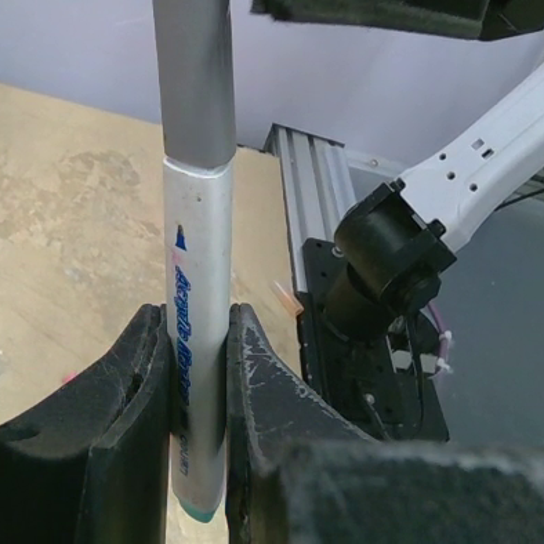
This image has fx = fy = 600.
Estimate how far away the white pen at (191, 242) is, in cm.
10.7
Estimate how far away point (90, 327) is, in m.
0.47
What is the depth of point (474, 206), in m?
0.43
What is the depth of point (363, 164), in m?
0.78
